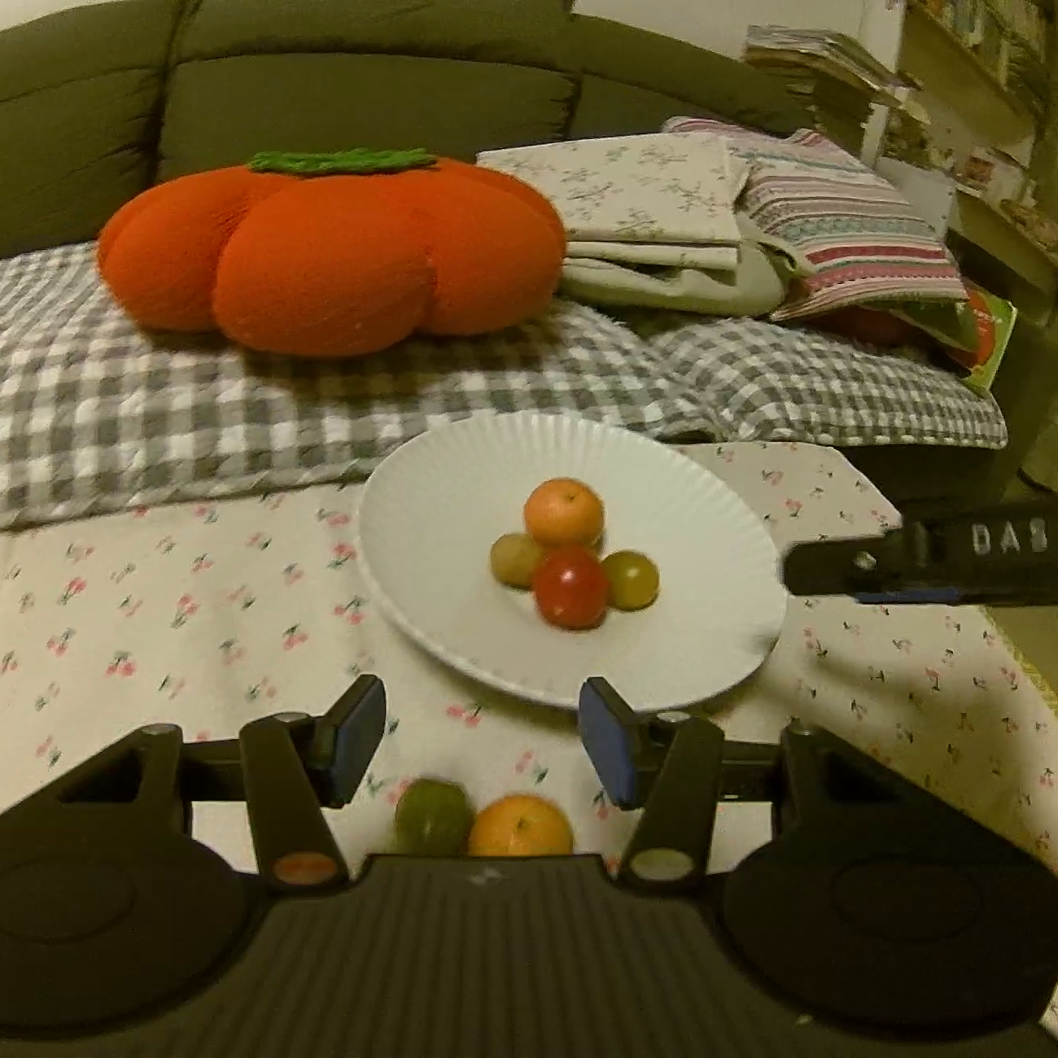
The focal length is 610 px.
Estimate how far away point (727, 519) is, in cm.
31.9
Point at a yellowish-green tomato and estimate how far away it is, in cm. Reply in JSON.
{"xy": [631, 578], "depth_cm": 28.8}
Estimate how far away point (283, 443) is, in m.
0.333
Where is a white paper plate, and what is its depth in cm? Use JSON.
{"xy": [443, 488], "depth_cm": 32.2}
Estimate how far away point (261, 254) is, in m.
0.288
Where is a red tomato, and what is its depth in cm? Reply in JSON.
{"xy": [571, 586], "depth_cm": 27.0}
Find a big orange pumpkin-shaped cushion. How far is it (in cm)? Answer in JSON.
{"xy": [337, 254], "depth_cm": 30.0}
